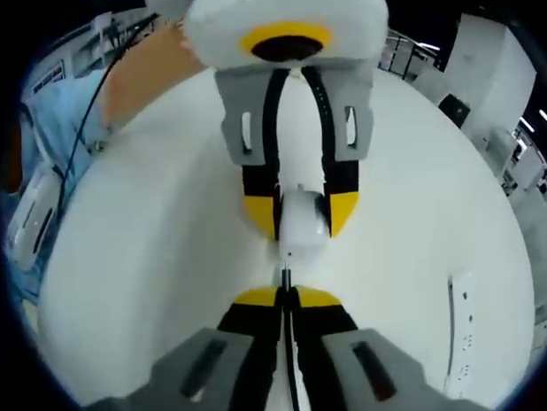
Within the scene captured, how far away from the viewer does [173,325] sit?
10.8cm

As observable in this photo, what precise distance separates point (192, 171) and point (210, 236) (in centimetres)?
9.2

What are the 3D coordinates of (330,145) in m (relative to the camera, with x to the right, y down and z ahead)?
(0.035, -0.037, 0.108)

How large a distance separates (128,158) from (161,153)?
0.066 meters

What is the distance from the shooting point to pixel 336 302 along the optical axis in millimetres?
83

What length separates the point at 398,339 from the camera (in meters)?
0.102

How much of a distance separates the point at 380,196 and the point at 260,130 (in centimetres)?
16.6

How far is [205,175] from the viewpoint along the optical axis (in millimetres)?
200

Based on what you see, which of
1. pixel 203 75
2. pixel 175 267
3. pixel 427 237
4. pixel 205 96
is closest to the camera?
pixel 175 267

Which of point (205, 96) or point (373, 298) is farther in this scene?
point (205, 96)

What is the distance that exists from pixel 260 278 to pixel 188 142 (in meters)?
0.212

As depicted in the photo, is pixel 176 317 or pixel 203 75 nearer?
pixel 176 317

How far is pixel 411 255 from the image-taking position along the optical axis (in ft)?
0.496

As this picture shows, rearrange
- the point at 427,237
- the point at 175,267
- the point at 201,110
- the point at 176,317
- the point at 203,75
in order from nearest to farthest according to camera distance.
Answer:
the point at 176,317, the point at 175,267, the point at 427,237, the point at 201,110, the point at 203,75

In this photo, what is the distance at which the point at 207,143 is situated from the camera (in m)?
0.238

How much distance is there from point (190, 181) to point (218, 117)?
152 millimetres

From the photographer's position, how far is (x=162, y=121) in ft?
0.928

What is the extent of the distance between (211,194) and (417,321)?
24.2 centimetres

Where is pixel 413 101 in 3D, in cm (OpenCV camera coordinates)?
(64.8, -49.7, 58.6)

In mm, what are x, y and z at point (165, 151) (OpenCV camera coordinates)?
(-155, -76, 226)

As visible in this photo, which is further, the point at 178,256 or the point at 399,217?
the point at 399,217

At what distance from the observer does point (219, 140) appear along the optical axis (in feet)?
0.792

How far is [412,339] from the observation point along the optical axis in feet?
0.325
